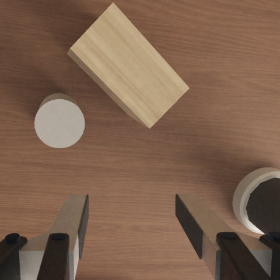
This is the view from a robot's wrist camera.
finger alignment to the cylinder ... 2.3 inches left, 1.2 inches up
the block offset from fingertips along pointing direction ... 5.2 inches
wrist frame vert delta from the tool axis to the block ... 3.1 inches up
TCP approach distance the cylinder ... 5.4 inches
